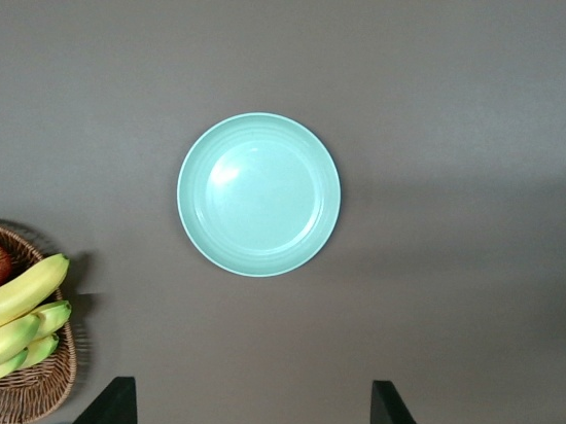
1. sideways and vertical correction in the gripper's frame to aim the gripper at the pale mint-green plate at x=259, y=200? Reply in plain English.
The alignment correction needed for the pale mint-green plate at x=259, y=200 in gripper coordinates is 1.6 centimetres to the left and 9.7 centimetres up.
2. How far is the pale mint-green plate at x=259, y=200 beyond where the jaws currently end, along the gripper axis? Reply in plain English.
The pale mint-green plate at x=259, y=200 lies ahead of the gripper tips, along the gripper axis, by 35.1 centimetres.
